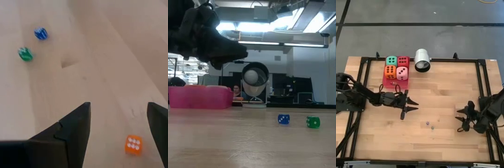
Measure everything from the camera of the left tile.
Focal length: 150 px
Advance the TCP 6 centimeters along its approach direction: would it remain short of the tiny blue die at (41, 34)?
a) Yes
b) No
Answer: a) Yes
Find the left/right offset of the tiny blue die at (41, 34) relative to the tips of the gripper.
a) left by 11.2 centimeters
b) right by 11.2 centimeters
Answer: a) left by 11.2 centimeters
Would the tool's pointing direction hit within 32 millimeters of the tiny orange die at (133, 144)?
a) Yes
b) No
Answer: b) No
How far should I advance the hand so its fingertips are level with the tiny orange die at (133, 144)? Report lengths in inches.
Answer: 0.5 inches
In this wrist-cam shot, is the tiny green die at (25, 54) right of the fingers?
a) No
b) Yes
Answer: a) No
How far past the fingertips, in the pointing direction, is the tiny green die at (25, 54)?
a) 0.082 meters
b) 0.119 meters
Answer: b) 0.119 meters
